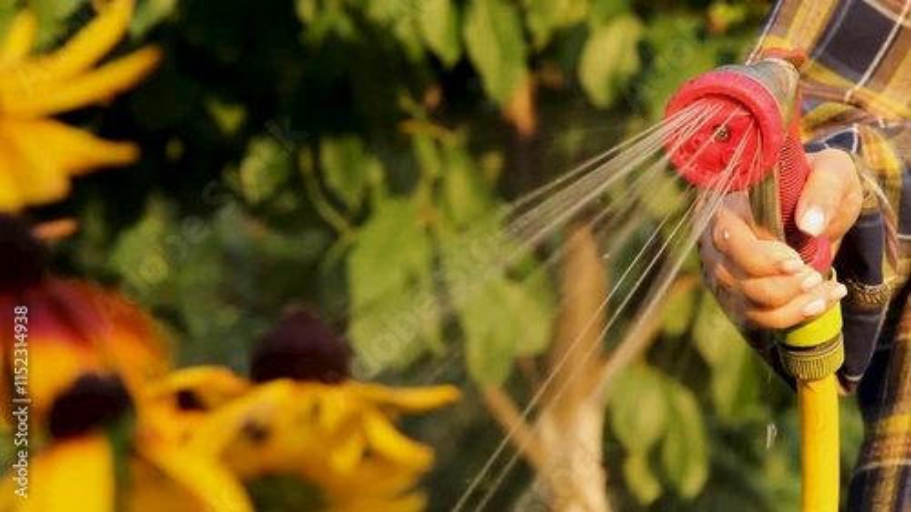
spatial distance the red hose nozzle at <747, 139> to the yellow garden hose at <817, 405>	0.17 m
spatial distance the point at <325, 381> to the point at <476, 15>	0.65 m
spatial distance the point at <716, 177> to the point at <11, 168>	0.35 m
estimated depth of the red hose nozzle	1.35 m
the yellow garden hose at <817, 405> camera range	1.47 m
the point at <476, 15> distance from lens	2.17 m
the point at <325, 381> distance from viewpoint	1.56 m
